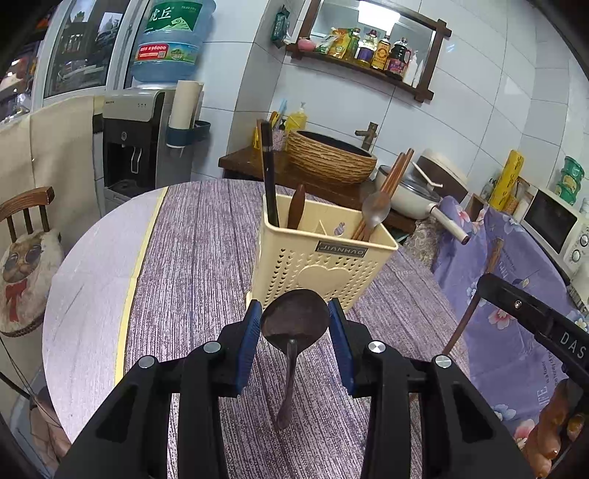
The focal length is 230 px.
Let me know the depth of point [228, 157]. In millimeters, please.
Roughly 804 millimeters from the viewpoint.

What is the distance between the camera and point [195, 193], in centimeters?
Around 49.5 centimeters.

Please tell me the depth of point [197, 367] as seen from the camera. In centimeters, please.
Approximately 6.4 centimeters.

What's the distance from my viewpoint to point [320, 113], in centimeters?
Around 100.8 centimeters.

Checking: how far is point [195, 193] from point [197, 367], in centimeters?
Approximately 50.6 centimeters.

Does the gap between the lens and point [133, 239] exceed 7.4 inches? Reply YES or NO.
YES.

